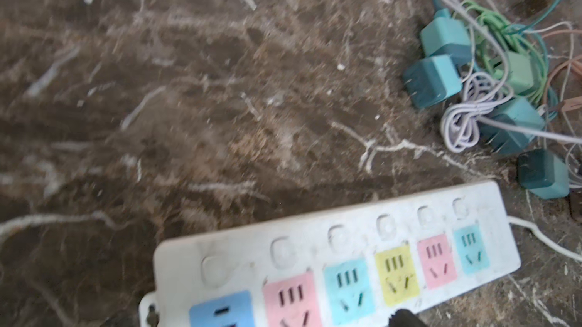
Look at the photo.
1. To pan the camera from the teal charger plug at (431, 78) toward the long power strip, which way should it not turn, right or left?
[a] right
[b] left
a
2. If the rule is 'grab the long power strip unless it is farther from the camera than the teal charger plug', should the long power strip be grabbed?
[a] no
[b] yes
b
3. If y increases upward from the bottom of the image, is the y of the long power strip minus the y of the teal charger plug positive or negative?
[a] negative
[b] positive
a
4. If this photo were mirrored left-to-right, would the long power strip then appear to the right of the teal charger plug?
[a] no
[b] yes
b
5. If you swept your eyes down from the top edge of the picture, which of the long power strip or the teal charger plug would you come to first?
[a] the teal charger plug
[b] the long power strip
a
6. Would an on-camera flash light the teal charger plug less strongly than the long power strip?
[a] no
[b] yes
b
